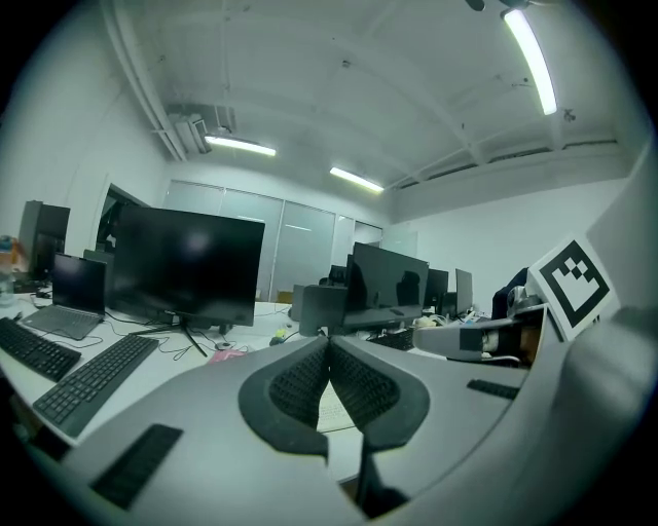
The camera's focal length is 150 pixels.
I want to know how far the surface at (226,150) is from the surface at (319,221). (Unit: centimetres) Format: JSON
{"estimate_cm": 280.8}
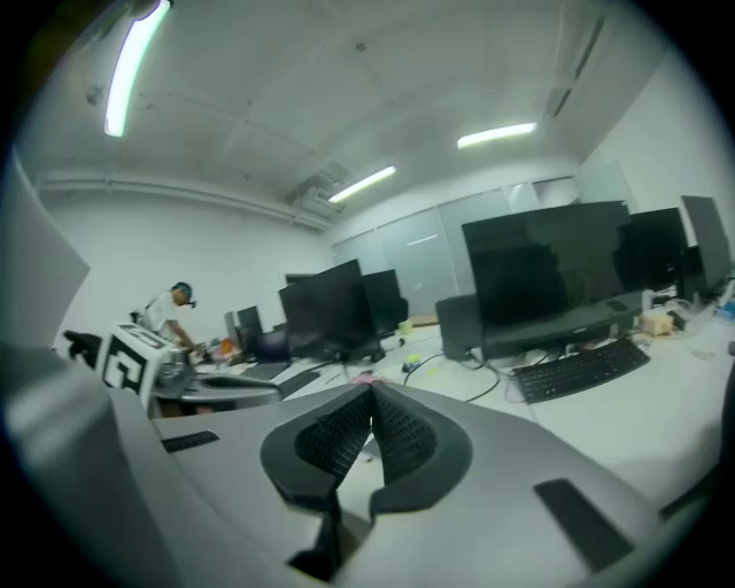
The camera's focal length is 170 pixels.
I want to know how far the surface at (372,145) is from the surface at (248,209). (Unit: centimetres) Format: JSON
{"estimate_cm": 261.9}
